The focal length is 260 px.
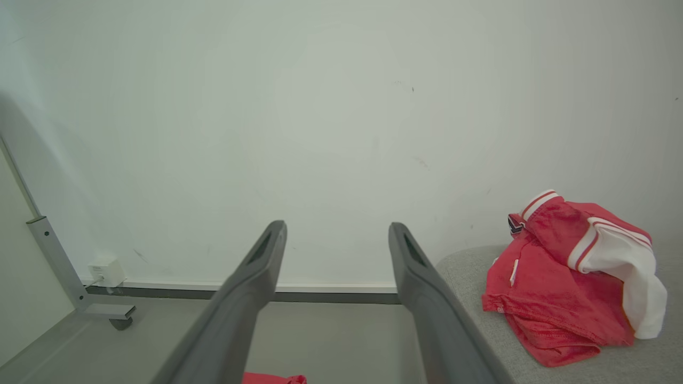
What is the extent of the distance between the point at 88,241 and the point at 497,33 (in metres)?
1.31

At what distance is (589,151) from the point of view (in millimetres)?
551

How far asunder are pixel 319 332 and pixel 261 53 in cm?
71.7

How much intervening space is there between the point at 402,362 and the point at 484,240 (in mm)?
372

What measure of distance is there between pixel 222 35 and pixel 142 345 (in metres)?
0.86

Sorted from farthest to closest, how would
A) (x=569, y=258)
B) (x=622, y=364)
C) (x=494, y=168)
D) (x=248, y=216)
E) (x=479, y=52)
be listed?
1. (x=248, y=216)
2. (x=494, y=168)
3. (x=479, y=52)
4. (x=569, y=258)
5. (x=622, y=364)

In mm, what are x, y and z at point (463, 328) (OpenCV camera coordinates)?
(32, 30, 66)

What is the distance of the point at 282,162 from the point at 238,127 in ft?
0.44

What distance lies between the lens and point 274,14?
21.10 inches

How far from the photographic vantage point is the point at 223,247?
0.80 m

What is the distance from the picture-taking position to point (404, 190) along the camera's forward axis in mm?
649

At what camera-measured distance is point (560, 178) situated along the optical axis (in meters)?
0.58

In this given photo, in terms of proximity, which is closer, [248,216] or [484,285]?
[484,285]

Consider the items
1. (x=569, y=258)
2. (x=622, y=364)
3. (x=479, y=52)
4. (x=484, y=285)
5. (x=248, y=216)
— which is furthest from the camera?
(x=248, y=216)

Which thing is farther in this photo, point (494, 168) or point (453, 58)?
point (494, 168)

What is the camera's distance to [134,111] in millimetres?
662

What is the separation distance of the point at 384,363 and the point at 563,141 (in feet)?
2.13

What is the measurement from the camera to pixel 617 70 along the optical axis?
482 millimetres

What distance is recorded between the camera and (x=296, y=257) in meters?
0.78

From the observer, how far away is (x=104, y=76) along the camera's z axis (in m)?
0.63

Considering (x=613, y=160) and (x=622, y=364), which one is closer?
(x=622, y=364)

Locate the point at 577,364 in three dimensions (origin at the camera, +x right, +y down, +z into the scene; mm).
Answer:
(217, 139, 225)

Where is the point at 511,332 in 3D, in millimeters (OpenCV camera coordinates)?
(187, 130, 277)
